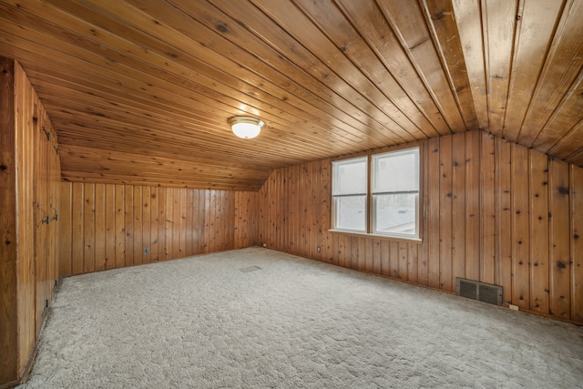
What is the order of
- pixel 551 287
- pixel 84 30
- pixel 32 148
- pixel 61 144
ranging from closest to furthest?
pixel 84 30
pixel 32 148
pixel 551 287
pixel 61 144

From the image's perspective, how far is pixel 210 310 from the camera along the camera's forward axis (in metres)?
2.32

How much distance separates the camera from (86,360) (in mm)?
1572

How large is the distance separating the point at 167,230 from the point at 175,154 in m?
1.66

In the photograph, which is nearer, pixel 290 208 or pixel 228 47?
pixel 228 47

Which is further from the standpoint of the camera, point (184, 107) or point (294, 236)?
point (294, 236)

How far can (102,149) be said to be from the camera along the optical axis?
3.11m

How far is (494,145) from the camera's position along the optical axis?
256 centimetres

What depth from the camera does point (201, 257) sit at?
15.0 feet

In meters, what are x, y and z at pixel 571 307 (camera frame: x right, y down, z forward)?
(2.64, 1.07, 2.14)

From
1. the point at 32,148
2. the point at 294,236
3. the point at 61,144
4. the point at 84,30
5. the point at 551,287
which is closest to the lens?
the point at 84,30

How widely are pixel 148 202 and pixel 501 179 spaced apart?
17.1 ft

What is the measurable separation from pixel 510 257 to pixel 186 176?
4790mm

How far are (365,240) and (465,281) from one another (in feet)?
4.32

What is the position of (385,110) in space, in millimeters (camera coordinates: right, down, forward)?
(871, -774, 2096)

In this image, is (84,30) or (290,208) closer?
(84,30)

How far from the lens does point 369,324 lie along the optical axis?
6.77 feet

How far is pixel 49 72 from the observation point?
1.49 metres

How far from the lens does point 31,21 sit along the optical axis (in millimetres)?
1055

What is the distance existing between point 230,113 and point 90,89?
3.40 feet

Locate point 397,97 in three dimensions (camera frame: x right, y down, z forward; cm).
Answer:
(85, -78, 183)

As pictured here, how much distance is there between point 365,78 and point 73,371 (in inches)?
108

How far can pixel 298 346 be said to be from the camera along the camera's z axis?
5.73ft
